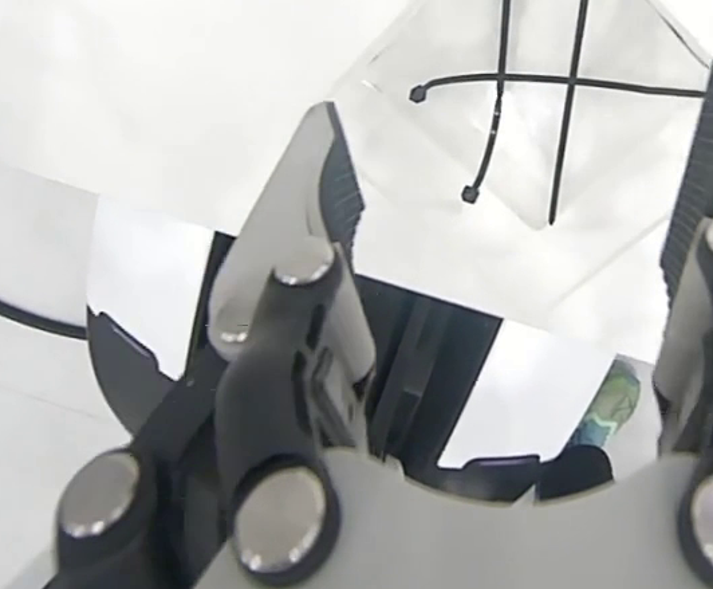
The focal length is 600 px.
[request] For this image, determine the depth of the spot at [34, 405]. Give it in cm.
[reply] 154.5 centimeters
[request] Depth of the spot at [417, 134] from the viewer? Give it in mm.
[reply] 205 millimeters
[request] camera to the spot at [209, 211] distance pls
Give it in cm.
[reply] 25.0 centimeters
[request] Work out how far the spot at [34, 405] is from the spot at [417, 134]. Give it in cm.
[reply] 150.0 centimeters
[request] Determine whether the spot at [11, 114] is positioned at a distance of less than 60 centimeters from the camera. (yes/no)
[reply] Yes
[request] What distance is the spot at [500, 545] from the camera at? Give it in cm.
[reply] 6.5 centimeters
